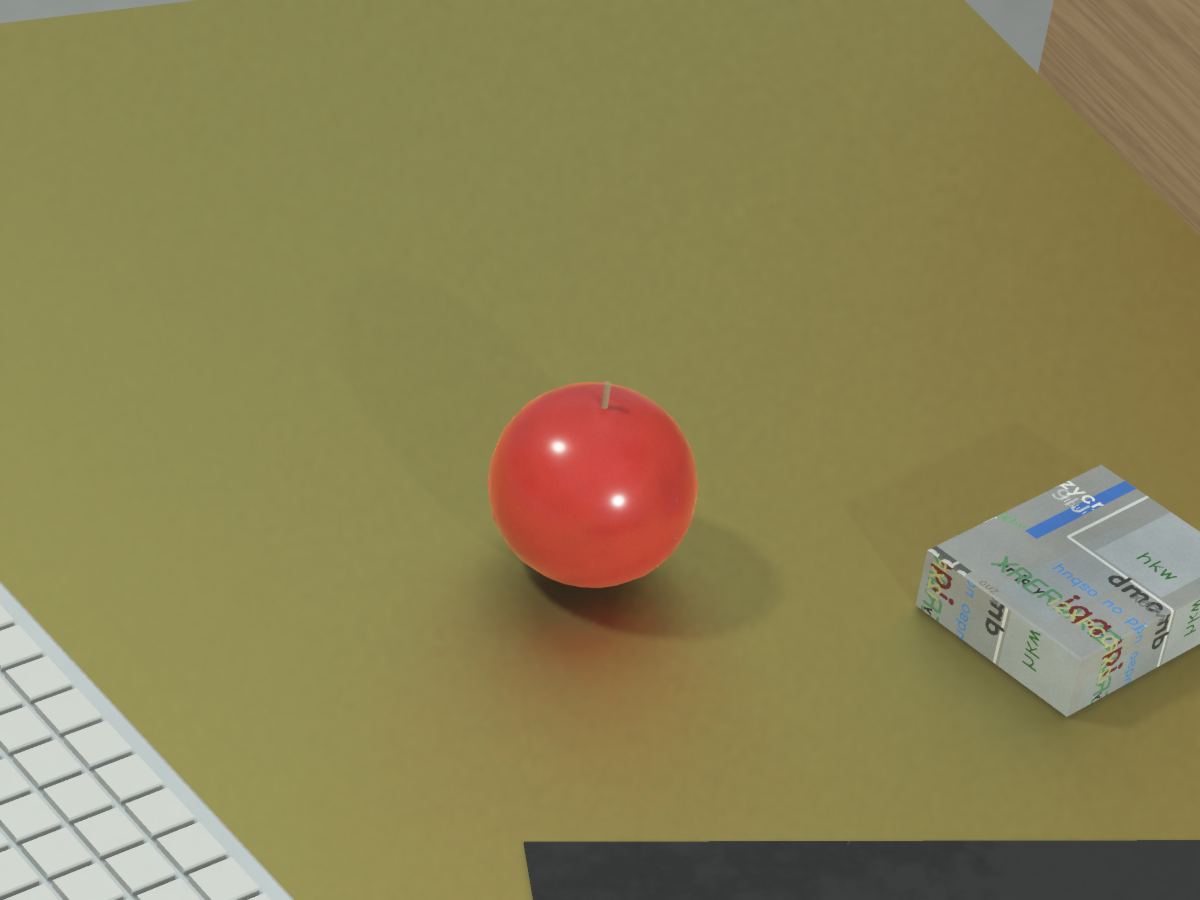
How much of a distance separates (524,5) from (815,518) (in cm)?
38.5

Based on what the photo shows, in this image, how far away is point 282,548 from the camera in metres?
1.316

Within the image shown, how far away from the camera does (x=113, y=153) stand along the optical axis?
1.516 m

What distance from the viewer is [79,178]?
149.8cm

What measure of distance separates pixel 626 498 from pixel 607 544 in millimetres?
18

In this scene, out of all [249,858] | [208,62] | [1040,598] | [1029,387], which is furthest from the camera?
[208,62]

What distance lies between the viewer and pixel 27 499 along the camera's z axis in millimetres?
1321

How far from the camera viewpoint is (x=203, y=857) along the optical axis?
115.6 cm

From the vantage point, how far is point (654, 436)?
1288mm

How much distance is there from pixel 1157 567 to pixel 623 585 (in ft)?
0.635

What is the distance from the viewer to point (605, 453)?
1.277 meters

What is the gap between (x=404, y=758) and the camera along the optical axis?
48.49 inches

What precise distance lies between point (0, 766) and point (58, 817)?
0.028 meters

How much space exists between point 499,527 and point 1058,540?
20.5 cm

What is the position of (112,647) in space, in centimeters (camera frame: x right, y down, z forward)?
(-16.8, 6.8, 126.0)

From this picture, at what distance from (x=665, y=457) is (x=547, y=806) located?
0.140m

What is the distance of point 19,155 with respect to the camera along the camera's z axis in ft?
4.942

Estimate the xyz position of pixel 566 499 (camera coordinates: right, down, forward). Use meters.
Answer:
(-0.012, 0.017, 1.275)

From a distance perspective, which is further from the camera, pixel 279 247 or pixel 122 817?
pixel 279 247

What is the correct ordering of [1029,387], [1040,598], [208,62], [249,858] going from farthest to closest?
[208,62]
[1029,387]
[1040,598]
[249,858]

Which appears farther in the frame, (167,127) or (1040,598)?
(167,127)

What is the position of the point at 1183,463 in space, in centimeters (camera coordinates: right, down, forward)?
(22.8, 0.5, 142.7)

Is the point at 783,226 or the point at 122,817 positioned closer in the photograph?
the point at 122,817
